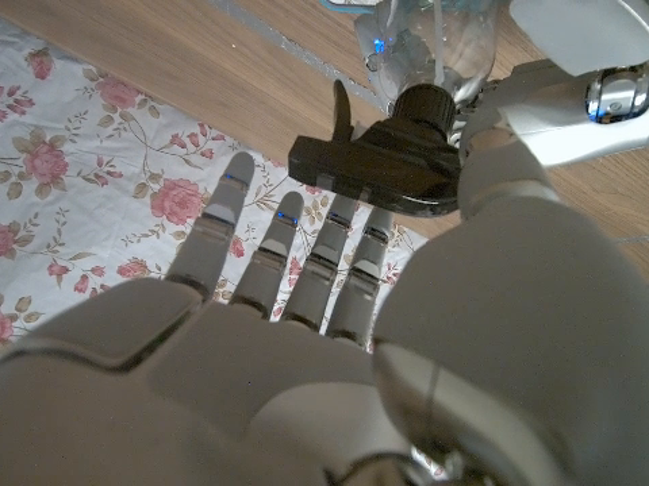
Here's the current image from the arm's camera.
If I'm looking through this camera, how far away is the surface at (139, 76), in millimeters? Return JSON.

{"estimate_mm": 487}

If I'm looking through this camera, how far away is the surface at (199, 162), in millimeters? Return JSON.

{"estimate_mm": 563}

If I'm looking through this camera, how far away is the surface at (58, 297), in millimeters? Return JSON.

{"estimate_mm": 461}

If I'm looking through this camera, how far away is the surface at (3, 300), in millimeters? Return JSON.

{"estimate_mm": 435}

